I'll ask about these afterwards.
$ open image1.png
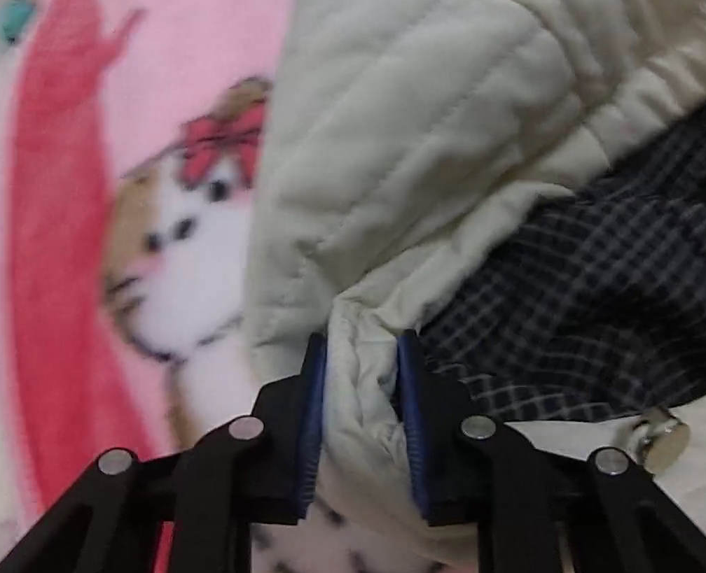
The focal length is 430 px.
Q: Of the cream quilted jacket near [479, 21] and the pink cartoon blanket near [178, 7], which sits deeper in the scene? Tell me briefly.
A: The pink cartoon blanket, it's more distant.
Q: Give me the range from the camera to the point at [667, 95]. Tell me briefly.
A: Roughly 107 mm from the viewpoint.
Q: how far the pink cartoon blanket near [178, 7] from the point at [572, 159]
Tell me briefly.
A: ~348 mm
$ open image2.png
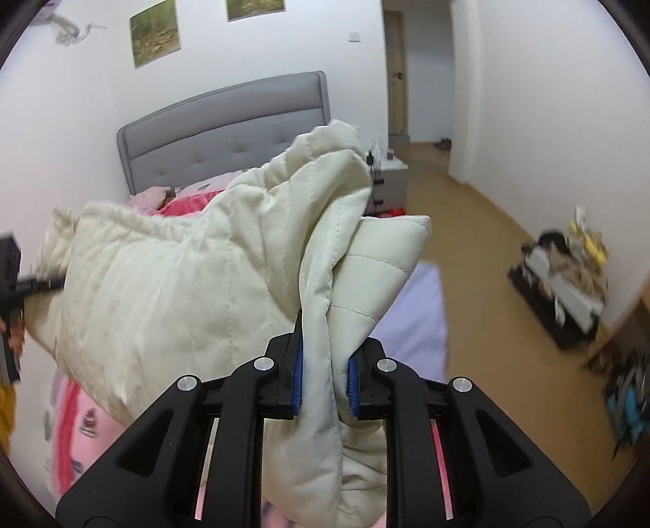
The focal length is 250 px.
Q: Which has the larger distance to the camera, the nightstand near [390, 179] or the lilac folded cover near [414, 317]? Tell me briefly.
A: The nightstand, it's more distant.
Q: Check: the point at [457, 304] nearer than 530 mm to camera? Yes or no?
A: No.
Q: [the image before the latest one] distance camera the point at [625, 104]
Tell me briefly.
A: Close to 112 mm.
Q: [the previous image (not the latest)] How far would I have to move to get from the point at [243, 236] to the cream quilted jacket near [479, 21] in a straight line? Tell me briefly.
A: ~134 mm
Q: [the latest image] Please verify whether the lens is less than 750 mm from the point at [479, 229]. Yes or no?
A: No.
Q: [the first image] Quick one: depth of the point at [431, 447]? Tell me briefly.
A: Around 77 mm.
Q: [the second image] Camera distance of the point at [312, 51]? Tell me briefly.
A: Depth: 1315 mm.
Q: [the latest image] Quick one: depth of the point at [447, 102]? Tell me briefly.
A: Maybe 2996 mm.
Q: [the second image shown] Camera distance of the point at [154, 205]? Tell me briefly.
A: I'd say 1306 mm.
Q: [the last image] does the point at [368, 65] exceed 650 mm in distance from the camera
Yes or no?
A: Yes.
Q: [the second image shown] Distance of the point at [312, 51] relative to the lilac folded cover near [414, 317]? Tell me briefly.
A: Approximately 1837 mm.
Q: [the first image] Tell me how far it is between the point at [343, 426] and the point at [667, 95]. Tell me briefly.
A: They're about 147 mm apart.
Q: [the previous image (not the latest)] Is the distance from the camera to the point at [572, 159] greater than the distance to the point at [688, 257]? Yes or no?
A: Yes.
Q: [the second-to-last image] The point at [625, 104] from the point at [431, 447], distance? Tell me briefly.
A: About 123 mm.
